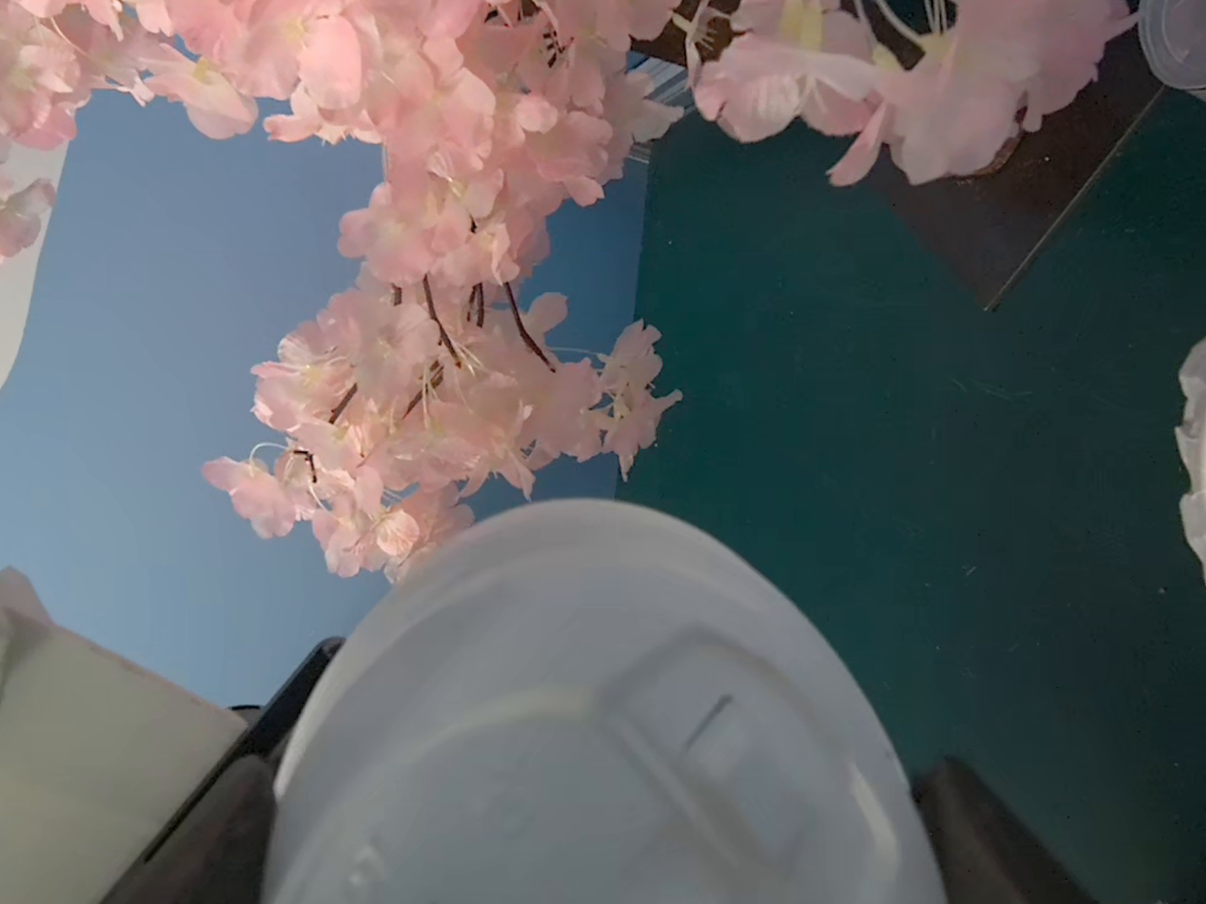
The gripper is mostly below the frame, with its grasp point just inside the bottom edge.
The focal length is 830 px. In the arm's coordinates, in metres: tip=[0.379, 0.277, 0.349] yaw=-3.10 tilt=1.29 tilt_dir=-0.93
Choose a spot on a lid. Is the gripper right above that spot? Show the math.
Lid: at (601, 887)
Going straight down, the gripper lands at: (583, 841)
Gap right in the picture ≈ 0.012 m
Gap up in the picture ≈ -0.003 m
Picture right, in the arm's axes = (cos(yaw), sin(yaw)) = (cos(-3.10), sin(-3.10)) = (-0.999, -0.042)
Picture up, in the arm's axes = (-sin(yaw), cos(yaw)) = (0.042, -0.999)
Move = gap right * picture right + gap up * picture up = 0.012 * (-0.999, -0.042) + (-0.003) * (0.042, -0.999) = (-0.012, 0.002) m
Goal = tip + move = (0.379, 0.277) + (-0.012, 0.002) = (0.367, 0.279) m
Length of the move = sqrt((-0.012)^2 + 0.002^2) = 0.012 m
Lined up (within 0.02 m)? 0.012 < 0.02, so yes
